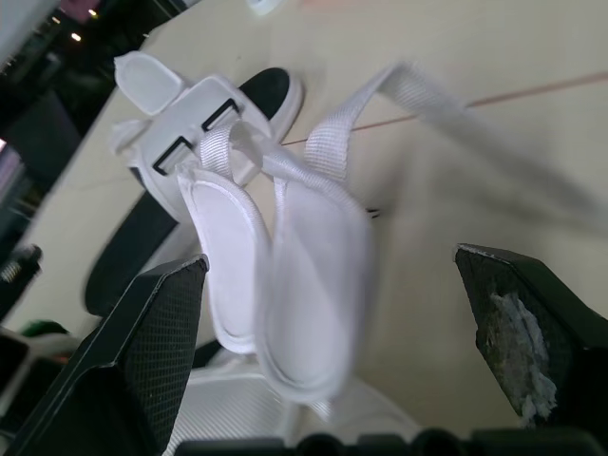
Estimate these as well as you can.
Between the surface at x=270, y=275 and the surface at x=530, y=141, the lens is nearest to the surface at x=270, y=275.
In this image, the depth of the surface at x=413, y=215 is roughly 7.2 inches.
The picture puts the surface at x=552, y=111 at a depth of 6.5 inches.
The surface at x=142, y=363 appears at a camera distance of 2.5 inches.
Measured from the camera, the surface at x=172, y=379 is 3.0 inches away.
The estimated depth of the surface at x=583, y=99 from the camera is 6.3 inches.
